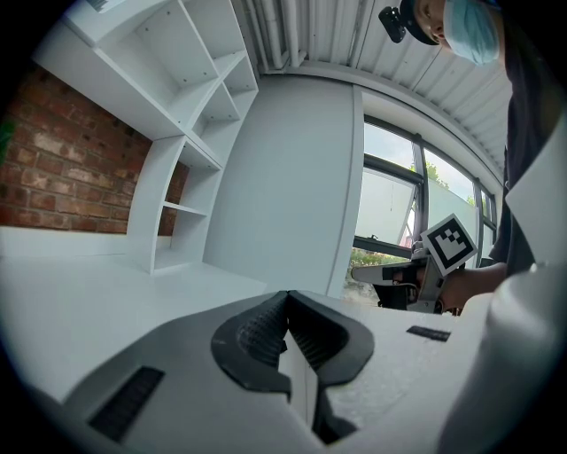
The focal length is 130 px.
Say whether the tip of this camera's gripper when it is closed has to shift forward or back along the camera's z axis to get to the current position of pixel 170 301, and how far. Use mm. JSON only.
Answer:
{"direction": "forward", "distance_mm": 163}

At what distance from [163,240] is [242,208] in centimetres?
55.4

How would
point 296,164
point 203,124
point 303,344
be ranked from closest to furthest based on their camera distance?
point 303,344, point 203,124, point 296,164

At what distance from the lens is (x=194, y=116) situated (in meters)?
0.365

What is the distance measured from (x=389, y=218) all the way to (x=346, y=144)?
0.923 meters

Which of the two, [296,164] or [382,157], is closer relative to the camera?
[296,164]

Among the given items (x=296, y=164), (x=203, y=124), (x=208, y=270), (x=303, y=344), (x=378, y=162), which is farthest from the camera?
(x=378, y=162)

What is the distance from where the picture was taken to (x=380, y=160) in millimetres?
1149

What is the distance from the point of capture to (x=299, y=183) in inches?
37.16

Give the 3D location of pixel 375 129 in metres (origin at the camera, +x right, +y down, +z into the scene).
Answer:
(1.142, -1.235, 1.290)

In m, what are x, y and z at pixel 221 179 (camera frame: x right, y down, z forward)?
(-0.510, -0.377, 0.993)

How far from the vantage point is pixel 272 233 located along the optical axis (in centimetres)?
93.1

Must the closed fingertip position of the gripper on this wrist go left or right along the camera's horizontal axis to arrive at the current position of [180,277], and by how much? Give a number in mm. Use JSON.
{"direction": "left", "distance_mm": 407}

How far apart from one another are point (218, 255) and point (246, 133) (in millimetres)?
1053

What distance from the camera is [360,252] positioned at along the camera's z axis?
1196 millimetres

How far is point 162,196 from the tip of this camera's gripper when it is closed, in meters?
0.509

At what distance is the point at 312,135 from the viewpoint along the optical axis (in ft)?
3.175

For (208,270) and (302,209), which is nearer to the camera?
(208,270)

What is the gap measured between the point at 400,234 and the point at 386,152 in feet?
3.256

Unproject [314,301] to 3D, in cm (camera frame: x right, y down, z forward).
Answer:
(2.1, 5.2, 8.4)

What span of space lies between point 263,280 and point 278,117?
53.79 inches

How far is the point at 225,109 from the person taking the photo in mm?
574

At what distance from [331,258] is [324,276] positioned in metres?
0.135

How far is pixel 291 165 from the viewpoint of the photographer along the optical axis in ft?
3.145

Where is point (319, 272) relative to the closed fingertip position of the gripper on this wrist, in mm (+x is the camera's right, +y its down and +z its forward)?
(231, 272, 782)

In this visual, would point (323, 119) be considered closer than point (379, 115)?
Yes

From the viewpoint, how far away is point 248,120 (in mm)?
1025
